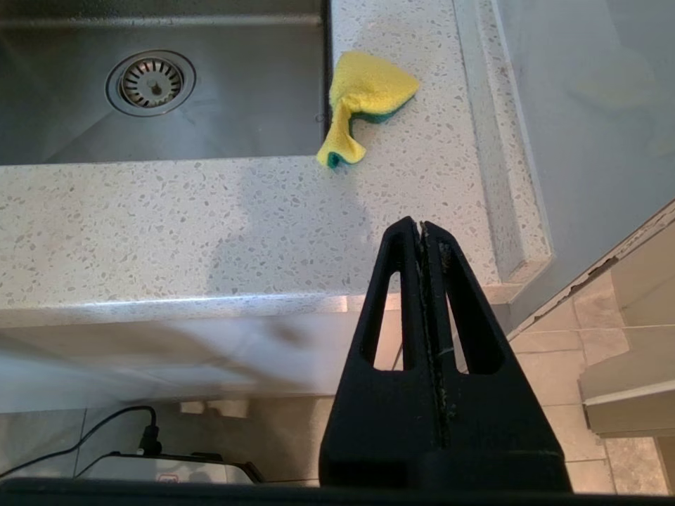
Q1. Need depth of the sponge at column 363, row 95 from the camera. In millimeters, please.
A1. 321 mm

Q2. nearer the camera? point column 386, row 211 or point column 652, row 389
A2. point column 386, row 211

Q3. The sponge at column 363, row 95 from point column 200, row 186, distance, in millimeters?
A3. 131 mm

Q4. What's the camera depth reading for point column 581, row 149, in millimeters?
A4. 233 mm

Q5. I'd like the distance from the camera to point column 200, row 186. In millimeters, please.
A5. 322 mm

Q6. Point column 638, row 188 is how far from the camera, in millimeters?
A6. 189 mm

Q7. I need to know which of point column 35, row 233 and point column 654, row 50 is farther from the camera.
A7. point column 35, row 233

